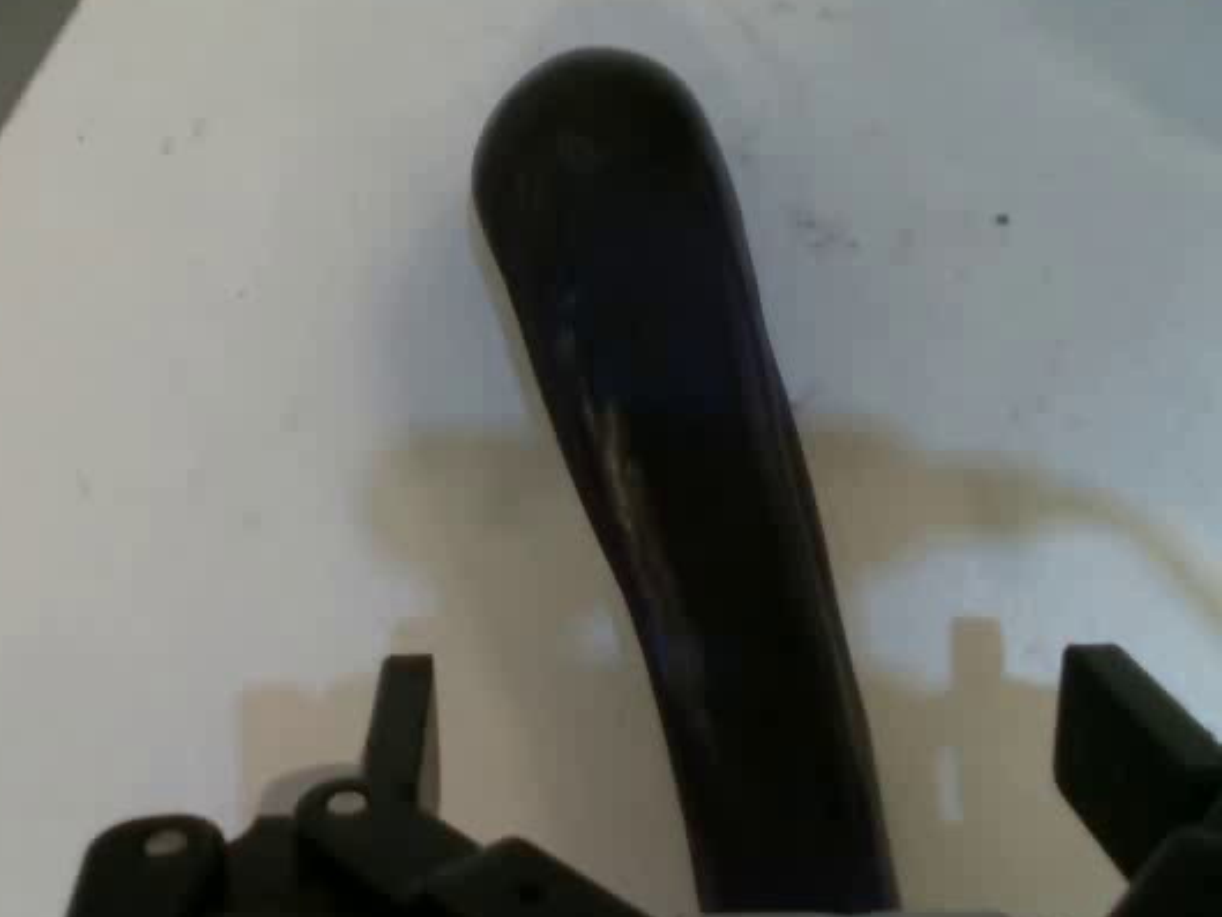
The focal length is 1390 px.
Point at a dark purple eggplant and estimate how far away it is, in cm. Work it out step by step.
Position in the image: (604, 195)
Endpoints: (595, 524), (802, 457)
Span in pixels = sqrt((802 - 595)**2 + (524 - 457)**2) = 218 px
True span ~ 3.4 cm
Distance = focal length * true span / span in pixels = 1390 * 3.4 / 218 = 21.7 cm
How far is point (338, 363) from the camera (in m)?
0.268
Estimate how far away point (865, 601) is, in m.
0.238
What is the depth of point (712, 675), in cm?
20.9
